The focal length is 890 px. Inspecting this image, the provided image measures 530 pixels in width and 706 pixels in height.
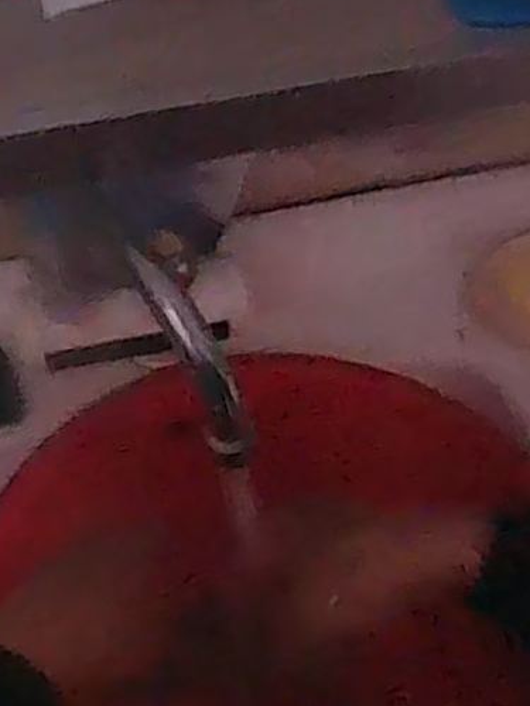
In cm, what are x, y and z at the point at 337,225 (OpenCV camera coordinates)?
(5.2, -9.3, 64.8)

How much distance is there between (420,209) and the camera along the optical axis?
652 millimetres

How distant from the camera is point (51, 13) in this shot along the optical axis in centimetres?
33.9

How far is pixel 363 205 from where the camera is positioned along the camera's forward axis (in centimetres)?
64.7

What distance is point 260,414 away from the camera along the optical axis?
60.4cm

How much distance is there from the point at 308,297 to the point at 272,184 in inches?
3.38

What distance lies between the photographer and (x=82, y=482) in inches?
21.94

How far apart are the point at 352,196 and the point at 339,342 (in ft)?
0.347

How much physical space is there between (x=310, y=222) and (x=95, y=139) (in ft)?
0.585

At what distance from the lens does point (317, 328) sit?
2.128 ft

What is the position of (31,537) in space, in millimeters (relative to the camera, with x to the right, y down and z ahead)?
(-137, 108, 522)

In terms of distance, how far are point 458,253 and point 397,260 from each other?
44mm

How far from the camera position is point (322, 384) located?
2.031ft

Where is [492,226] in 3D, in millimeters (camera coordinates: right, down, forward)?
(163, -92, 659)

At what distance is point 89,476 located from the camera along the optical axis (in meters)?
0.562

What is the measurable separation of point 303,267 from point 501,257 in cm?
14.2

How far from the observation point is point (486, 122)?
2.142ft

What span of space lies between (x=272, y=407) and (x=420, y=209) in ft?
0.597
